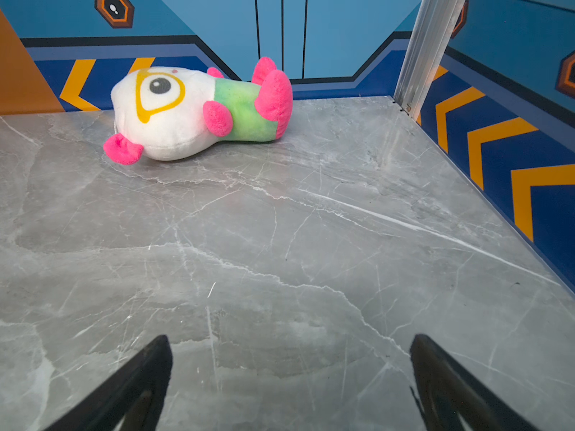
Find the distance between point 425,163 and point 468,163. I need it in cm. Leave out the unit.
Answer:
11.1
Find the distance between point 95,398 and point 472,137. I need it in cm. Leave out the unit.
Answer:
43.8
Find the distance between point 99,337 and point 369,136. I need it in cm. Leave out the unit.
Answer:
33.7
Work out how far point 95,398 is from the camera's viewpoint. I need it in cm. Leave out the unit.
Answer:
6.7
Point 99,337 — depth? I need it in cm. Leave out the unit.
Answer:
16.7
